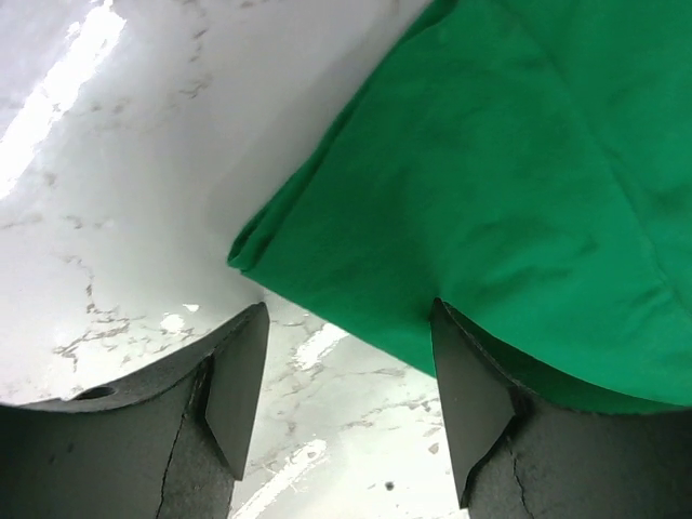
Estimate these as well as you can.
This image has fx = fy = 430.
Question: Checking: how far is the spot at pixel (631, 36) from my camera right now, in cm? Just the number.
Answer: 14.1

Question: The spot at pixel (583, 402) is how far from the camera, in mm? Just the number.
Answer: 66

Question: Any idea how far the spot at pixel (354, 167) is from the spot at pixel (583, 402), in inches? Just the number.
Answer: 3.6

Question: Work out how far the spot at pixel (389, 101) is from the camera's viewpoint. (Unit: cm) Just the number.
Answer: 12.6

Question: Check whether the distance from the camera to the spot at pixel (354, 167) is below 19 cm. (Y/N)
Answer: Y

